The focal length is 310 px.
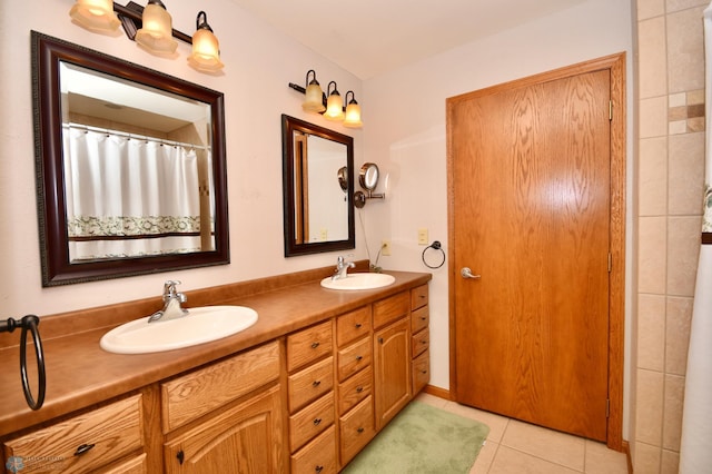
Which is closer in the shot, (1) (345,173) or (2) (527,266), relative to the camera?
(2) (527,266)

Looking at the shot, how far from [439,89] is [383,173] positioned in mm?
698

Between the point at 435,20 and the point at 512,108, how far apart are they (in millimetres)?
686

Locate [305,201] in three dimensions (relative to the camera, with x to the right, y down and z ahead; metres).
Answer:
(-0.33, -0.23, 2.01)

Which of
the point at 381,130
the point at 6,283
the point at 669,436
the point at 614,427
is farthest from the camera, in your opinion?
the point at 381,130

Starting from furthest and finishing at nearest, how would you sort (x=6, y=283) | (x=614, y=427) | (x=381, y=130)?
(x=381, y=130) → (x=614, y=427) → (x=6, y=283)

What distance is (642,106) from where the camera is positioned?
4.22 feet

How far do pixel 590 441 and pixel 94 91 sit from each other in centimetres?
292

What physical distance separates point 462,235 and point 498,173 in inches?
17.9

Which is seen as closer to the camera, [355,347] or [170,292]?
[170,292]

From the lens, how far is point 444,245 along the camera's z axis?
2.19 meters

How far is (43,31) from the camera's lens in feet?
3.46

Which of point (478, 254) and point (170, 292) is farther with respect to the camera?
point (478, 254)

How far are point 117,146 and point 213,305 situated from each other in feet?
2.51

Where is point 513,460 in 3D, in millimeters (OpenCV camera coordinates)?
(829, 1174, 1646)

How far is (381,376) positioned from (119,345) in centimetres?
127

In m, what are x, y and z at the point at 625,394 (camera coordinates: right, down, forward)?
(1.43, 0.84, 1.66)

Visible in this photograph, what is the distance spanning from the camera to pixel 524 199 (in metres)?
1.88

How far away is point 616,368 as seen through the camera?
1666 millimetres

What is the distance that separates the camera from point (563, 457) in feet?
5.41

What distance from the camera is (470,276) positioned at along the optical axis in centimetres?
207

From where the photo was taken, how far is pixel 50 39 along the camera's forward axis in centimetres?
106

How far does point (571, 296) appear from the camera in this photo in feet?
5.83
